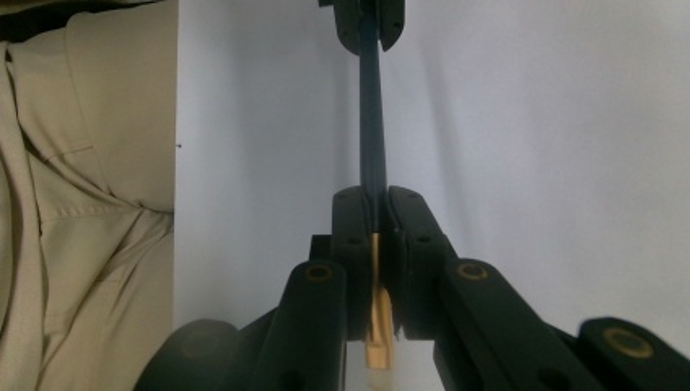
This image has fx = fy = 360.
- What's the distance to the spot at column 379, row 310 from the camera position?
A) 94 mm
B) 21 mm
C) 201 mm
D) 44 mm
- A
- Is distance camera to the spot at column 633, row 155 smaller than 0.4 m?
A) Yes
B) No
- A
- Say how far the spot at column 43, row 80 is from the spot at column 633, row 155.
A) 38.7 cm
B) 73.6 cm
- A
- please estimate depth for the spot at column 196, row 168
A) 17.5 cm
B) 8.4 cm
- A
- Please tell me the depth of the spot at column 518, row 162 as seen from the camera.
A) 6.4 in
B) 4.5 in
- A
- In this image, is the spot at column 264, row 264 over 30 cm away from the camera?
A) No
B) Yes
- A
